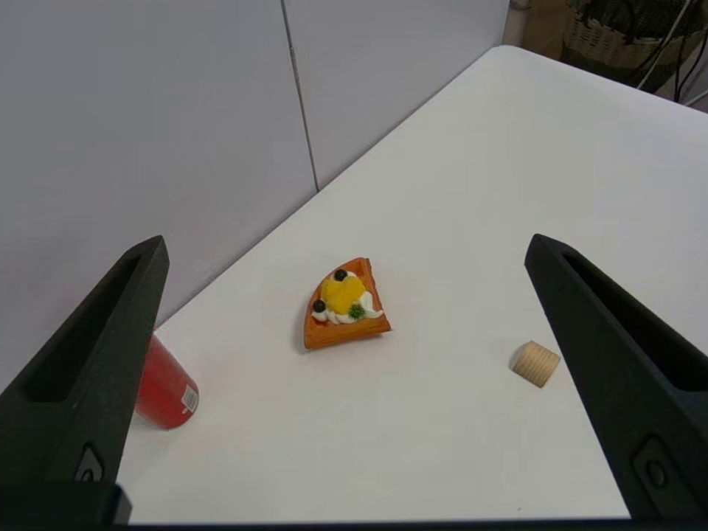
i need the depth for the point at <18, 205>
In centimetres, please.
33.5
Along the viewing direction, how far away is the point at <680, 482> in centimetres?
7.4
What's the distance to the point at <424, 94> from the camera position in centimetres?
69.8
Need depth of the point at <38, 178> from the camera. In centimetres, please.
33.6
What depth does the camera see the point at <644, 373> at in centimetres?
8.1
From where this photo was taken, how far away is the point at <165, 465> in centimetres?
43.2
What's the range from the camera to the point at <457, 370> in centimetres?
46.3
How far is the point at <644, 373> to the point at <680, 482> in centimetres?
1.6
